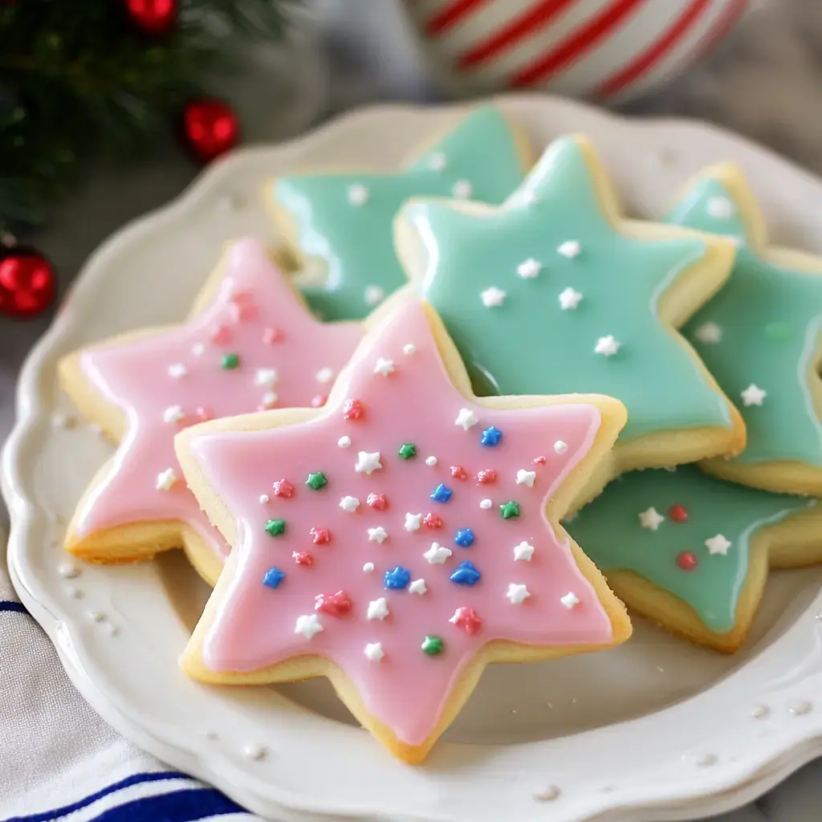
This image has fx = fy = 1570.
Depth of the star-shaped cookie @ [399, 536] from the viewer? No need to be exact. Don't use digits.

Twenty-nine centimetres.

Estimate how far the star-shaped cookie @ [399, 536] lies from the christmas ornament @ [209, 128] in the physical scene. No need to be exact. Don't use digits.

Fourteen centimetres.

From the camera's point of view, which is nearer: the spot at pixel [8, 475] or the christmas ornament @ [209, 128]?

The spot at pixel [8, 475].

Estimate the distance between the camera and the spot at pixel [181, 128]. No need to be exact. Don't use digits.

Thirty-nine centimetres.

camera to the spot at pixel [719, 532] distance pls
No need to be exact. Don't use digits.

Thirty-one centimetres.

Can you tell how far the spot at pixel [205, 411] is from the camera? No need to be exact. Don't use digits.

Thirty-two centimetres.

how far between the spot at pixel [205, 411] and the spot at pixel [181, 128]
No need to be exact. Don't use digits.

Ten centimetres.

